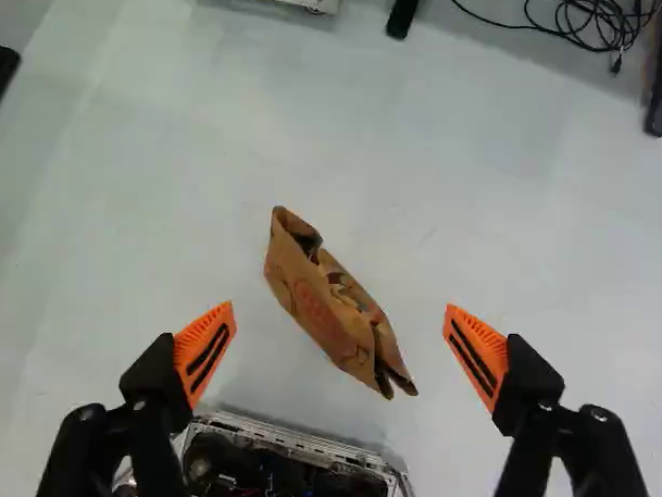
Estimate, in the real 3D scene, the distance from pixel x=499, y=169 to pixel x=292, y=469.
~95.1 cm

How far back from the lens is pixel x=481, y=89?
~75.6 cm

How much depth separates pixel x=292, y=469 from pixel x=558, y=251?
~12.4 cm

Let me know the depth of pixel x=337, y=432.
~68.9 cm

